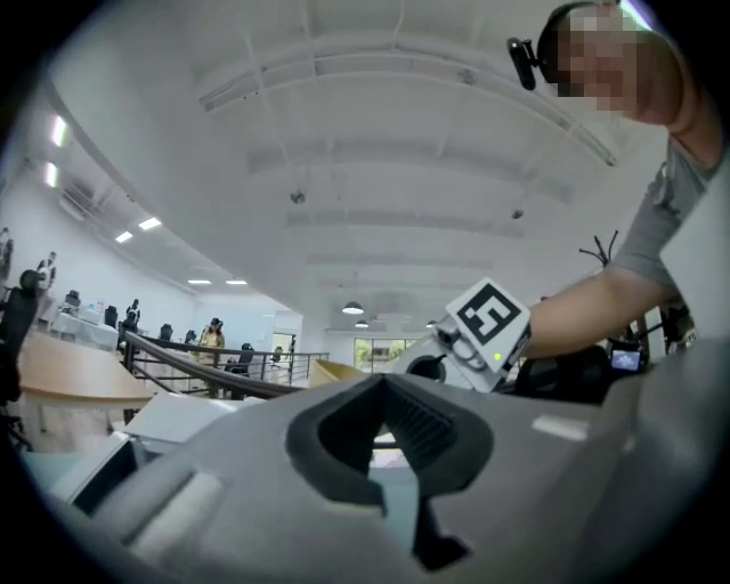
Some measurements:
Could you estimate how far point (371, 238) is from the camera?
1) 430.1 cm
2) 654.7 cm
1)
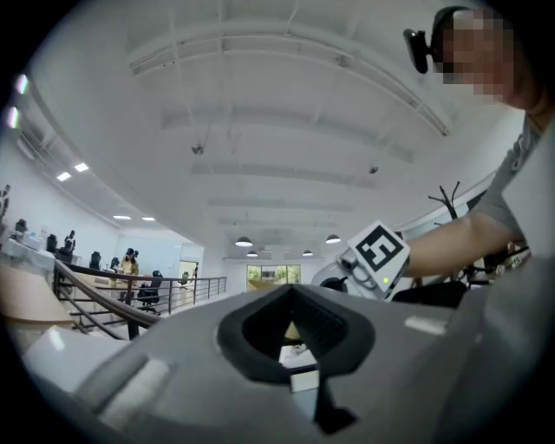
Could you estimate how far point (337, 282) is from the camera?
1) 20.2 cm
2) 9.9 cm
1)
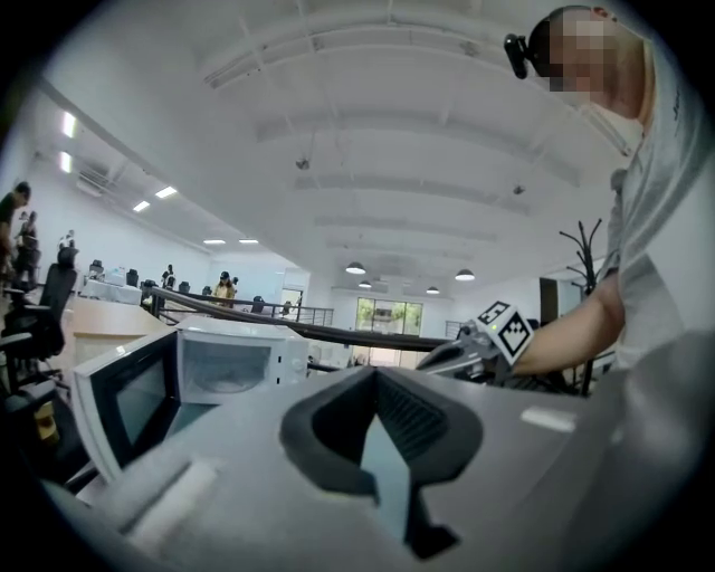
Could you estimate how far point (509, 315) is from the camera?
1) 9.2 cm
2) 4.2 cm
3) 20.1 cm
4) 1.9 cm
3)
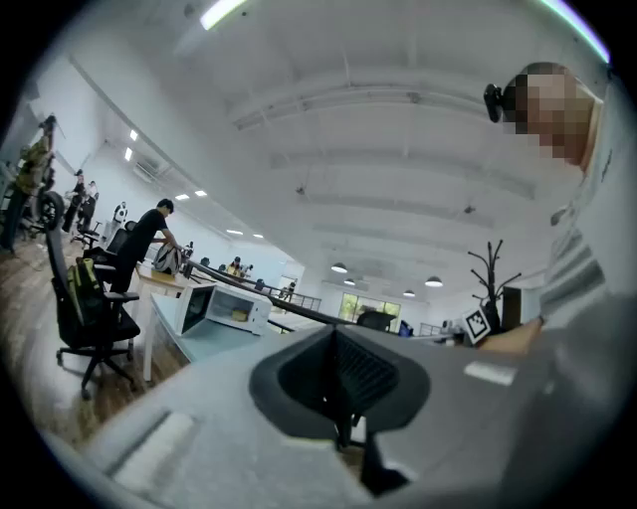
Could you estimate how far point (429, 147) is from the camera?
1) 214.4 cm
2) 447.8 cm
1)
